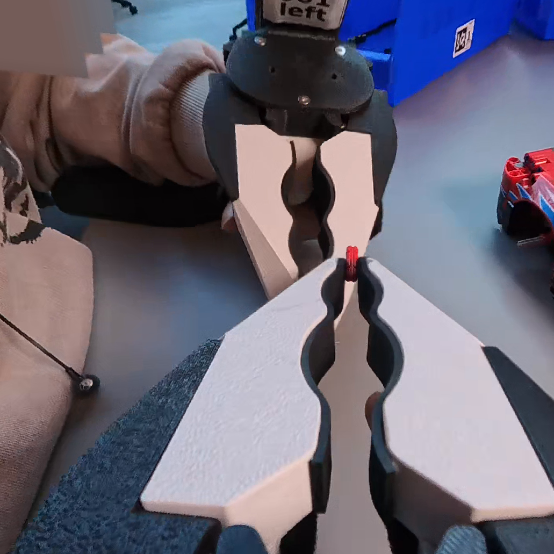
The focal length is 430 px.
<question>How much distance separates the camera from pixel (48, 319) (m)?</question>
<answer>0.274 metres</answer>
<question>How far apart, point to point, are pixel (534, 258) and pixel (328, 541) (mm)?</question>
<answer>206 millimetres</answer>
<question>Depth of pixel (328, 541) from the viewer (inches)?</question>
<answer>6.6 inches</answer>
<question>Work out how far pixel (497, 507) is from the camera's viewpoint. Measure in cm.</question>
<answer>5.7 centimetres</answer>
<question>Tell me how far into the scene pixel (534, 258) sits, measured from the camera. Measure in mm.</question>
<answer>253 millimetres</answer>
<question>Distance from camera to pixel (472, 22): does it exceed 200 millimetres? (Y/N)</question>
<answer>Y</answer>
